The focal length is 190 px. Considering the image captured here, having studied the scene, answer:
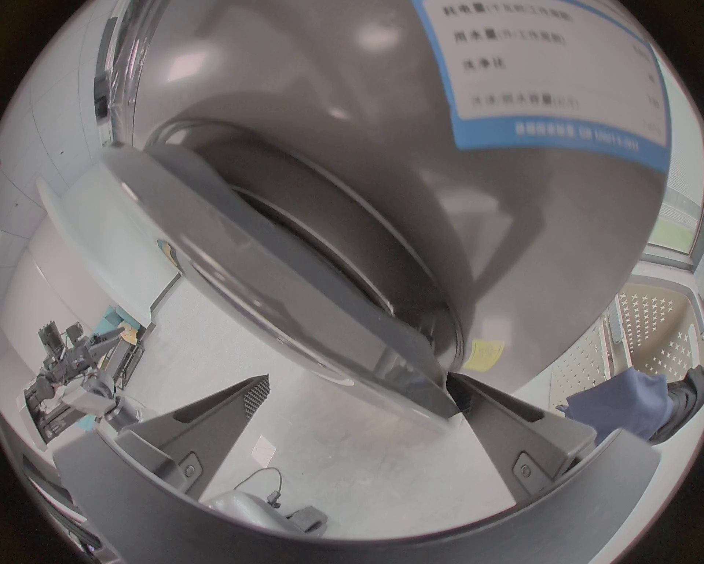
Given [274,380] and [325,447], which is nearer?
[325,447]

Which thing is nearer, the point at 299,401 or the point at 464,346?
the point at 464,346

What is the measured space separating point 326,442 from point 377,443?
0.17m

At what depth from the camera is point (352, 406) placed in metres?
0.54

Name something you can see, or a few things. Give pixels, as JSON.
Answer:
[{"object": "clothes", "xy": [623, 400]}]

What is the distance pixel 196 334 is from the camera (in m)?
1.21

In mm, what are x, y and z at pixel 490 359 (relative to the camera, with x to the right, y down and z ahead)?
(87, 48, 98)

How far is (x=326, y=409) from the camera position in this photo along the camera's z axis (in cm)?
56.1

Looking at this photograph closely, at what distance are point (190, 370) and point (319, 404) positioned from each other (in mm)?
1031

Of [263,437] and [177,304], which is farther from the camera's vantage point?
[177,304]

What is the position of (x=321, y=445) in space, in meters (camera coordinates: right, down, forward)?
(-0.094, 0.508, 0.477)

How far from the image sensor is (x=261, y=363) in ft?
2.62

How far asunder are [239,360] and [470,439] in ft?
3.37

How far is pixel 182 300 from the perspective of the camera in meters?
1.77

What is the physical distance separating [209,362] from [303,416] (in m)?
0.79

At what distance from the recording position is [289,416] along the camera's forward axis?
581 mm

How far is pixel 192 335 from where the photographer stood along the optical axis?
4.013 feet

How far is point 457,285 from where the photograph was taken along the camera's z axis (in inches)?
2.80
